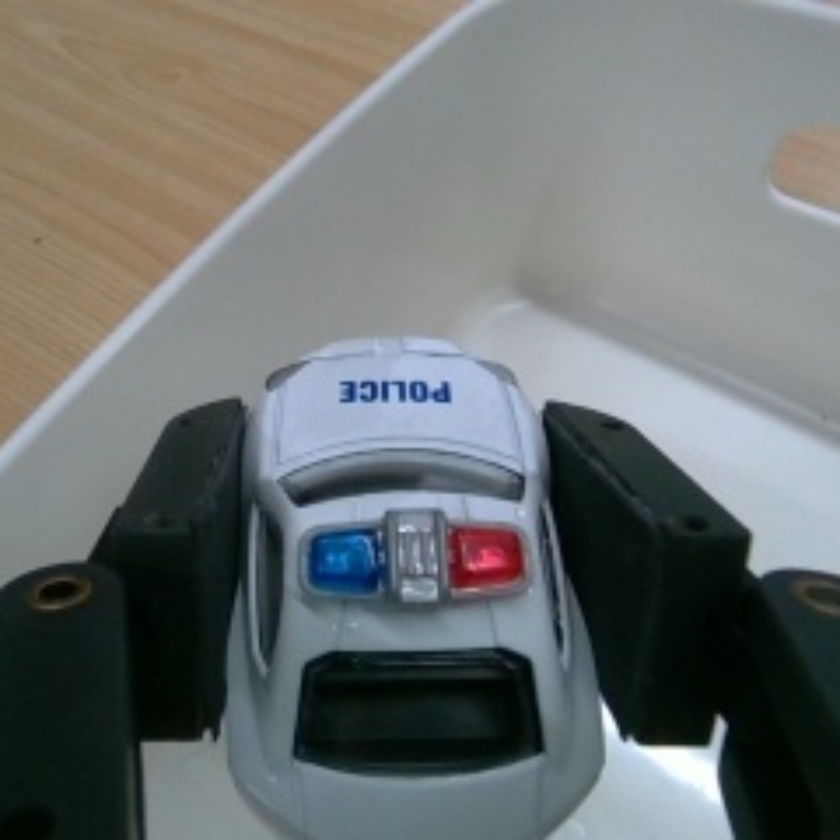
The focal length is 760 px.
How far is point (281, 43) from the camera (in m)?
0.305
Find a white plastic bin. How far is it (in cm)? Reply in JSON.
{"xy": [533, 211], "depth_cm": 20.3}
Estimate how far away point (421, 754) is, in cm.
7.4
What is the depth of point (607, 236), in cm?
20.1
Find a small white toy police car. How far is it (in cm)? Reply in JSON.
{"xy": [414, 719], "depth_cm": 7.5}
